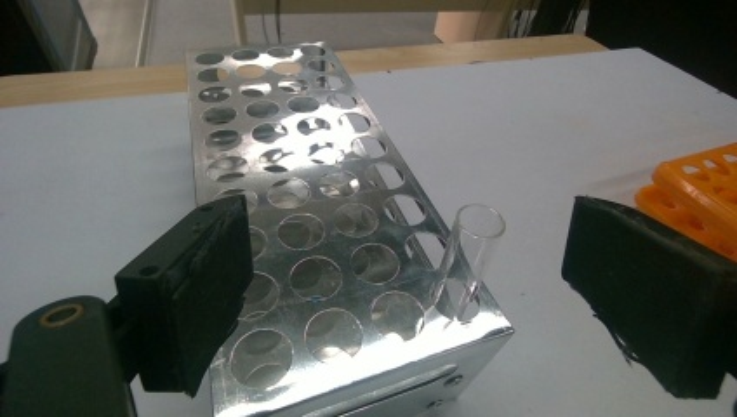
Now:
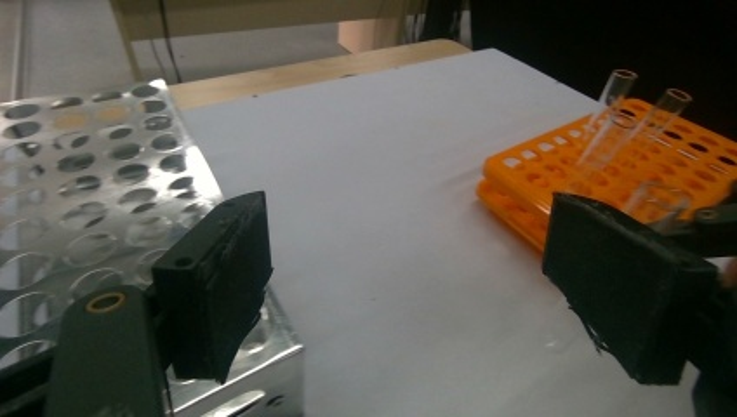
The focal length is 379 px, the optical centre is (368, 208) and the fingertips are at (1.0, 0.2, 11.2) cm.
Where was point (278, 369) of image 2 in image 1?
[486, 346]
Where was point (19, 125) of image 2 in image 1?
[210, 71]
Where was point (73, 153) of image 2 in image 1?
[259, 101]
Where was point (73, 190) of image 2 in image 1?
[264, 134]
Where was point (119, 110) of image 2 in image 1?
[292, 66]
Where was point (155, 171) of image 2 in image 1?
[336, 127]
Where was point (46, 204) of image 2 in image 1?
[243, 145]
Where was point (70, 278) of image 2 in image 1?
[275, 218]
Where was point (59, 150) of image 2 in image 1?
[246, 97]
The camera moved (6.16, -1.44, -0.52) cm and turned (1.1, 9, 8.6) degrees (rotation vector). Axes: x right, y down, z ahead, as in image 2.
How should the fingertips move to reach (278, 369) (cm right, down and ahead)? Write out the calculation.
Match in image 1: (486, 346)
Lens distortion: small
Corrected for the turn = (486, 346) rotated by (-1.1, -9, -8.6) degrees = (443, 334)
Shift in x = 443 - 278 = 165 px
Pixels from centre = 443 - 368 = 75 px
Depth = (focal length × move right - pixels from centre × move ahead) / shift = (379 × 6.16 - 75 × (-0.52)) / 165 = (2334.64 - (-39)) / 165 = 2373.64 / 165 = 14.4 cm
Right of the camera = (x - centre x) × depth / focal length = (278 - 368) × 14.4 / 379 = -3.4 cm
Down from the camera = (y - centre y) × depth / focal length = (369 - 208) × 14.4 / 379 = 6.1 cm
Offset = (right, down, depth) - fingertips = (-3.4, 6.1, 14.4) - (1.0, 0.2, 11.2) = (-4.4, 5.9, 3.2) cm
Between the fingers? no
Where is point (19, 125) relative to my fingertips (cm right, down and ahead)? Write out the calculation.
Match in image 1: (210, 71)
Lens distortion: small
Corrected for the turn = (210, 71) rotated by (-1.1, -9, -8.6) degrees = (116, 99)
Shift in x = 116 - 19 = 97 px
Pixels from centre = 116 - 368 = -252 px
Depth = (focal length × move right - pixels from centre × move ahead) / shift = (379 × 6.16 - (-252) × (-0.52)) / 97 = (2334.64 - 131.04) / 97 = 2203.6 / 97 = 22.7 cm
Right of the camera ≈ -21.1 cm
Down from the camera ≈ -5.0 cm
Offset = (right, down, depth) - fingertips = (-21.1, -5.0, 22.7) - (1.0, 0.2, 11.2) = (-22.1, -5.2, 11.5) cm
Between the fingers? no
